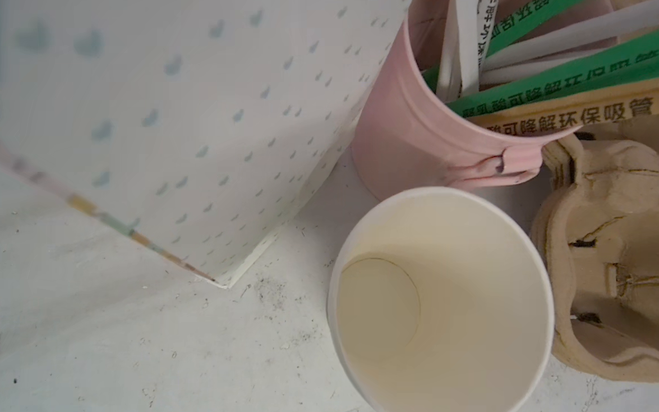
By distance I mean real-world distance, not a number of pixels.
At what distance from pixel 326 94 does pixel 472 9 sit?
95 millimetres

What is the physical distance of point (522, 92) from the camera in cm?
17.7

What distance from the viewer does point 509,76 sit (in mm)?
201

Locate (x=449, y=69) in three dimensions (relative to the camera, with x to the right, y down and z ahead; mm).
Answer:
(61, -63, 205)

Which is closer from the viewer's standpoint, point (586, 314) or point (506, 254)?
point (506, 254)

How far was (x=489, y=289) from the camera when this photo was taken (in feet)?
0.589

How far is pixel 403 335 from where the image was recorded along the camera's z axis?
24.5cm

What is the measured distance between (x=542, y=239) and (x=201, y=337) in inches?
8.24

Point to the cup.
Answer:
(438,310)

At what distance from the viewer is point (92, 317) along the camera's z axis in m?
0.222

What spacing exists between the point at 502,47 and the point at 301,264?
0.158 meters

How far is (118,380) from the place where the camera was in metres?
0.215

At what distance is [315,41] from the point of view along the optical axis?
0.103m

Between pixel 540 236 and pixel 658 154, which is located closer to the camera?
pixel 540 236

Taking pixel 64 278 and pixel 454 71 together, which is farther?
pixel 64 278

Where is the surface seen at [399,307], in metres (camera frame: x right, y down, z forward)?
(0.046, 0.064, 0.249)

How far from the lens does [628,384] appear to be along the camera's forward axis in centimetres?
25.9

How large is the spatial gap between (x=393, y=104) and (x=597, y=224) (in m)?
0.158
